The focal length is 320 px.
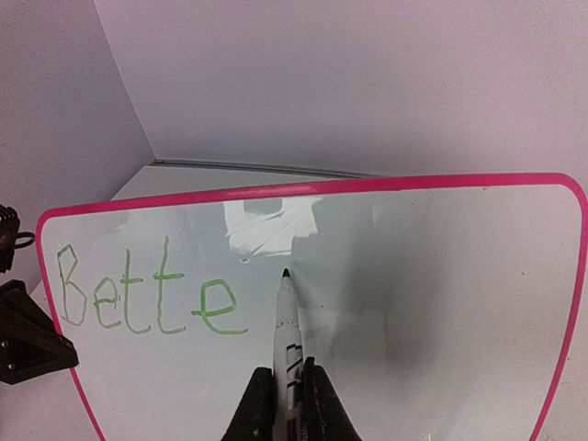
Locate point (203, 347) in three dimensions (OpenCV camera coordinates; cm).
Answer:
(-5.0, 7.5, 17.4)

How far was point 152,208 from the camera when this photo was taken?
17.0cm

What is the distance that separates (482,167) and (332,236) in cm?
45.0

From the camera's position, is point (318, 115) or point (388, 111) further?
point (318, 115)

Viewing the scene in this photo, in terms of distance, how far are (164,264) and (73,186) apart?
23.39 inches

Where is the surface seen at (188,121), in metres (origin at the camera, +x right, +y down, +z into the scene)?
(-0.223, -0.224, 0.666)

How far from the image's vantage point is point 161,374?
0.182 meters

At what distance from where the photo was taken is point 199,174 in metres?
0.673

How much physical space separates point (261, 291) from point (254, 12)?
1.506ft

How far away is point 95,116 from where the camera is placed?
0.611 meters

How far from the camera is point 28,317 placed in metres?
0.190

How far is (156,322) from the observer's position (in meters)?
0.178

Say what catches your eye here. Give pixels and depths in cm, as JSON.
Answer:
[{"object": "white marker", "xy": [287, 322], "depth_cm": 11.3}, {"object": "green writing", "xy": [159, 296], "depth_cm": 17.6}]

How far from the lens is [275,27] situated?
0.439m

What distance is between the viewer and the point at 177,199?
16.6 cm

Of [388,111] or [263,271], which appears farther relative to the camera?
[388,111]

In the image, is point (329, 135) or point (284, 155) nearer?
point (329, 135)

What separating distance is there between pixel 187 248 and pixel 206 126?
1.806 feet
